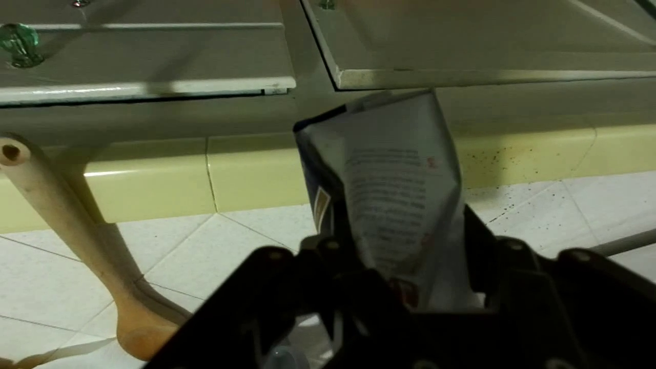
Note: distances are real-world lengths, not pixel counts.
(1) Judging from the image, how far is the spot at (222, 139) from the spot at (597, 166)?
Solution: 32.1 cm
(2) Say the depth of the spot at (417, 148).
Solution: 17.8 cm
(3) The spot at (228, 128) — depth?
Solution: 30.3 cm
(4) What's the straight distance from the spot at (557, 282) over to the spot at (209, 158)?
Solution: 22.3 cm
(5) quick q: the spot at (597, 166) under 57 cm from the cam? Reply YES or NO.
Solution: YES
(6) Which is closer to where the photo was taken from, the spot at (557, 282) or the spot at (222, 139)?
Solution: the spot at (557, 282)
(7) distance camera the spot at (98, 220)
Solution: 27.9 cm
